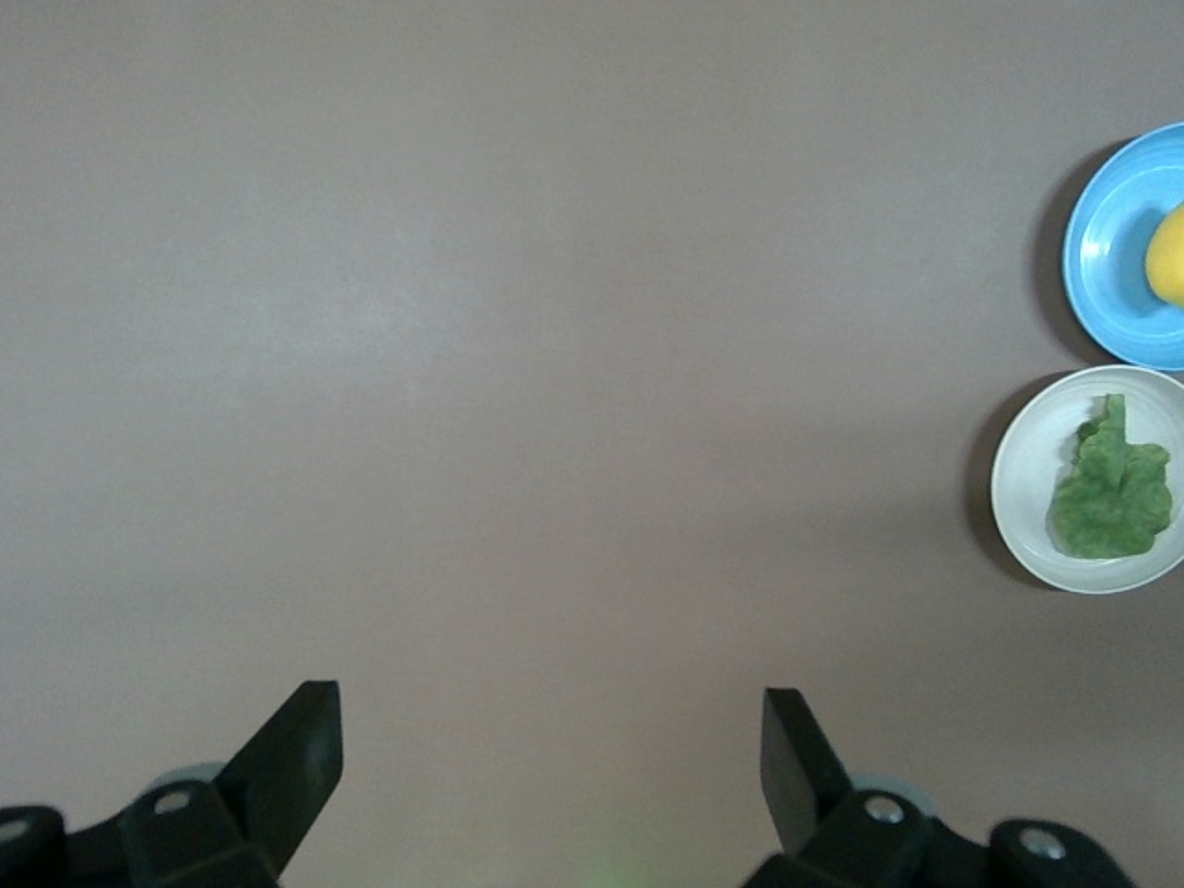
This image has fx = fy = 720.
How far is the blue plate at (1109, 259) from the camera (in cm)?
57.7
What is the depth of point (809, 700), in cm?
65.7
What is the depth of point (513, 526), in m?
0.635
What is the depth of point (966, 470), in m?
0.629
